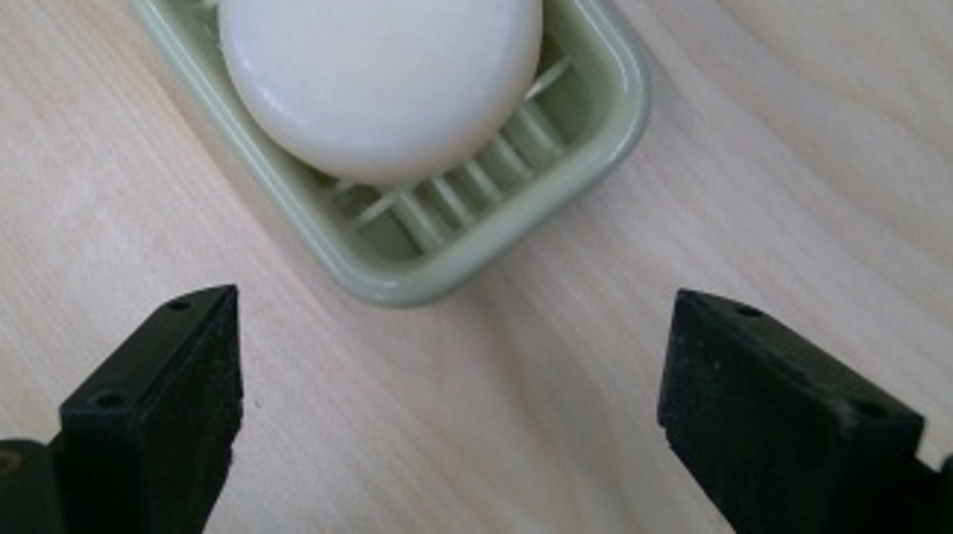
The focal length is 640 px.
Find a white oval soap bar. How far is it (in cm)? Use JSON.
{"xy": [379, 19], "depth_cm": 12.1}
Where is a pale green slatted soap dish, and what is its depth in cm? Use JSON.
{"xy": [400, 242], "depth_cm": 16.9}
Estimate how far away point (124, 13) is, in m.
0.182
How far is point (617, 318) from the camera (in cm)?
17.1
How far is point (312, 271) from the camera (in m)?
0.178
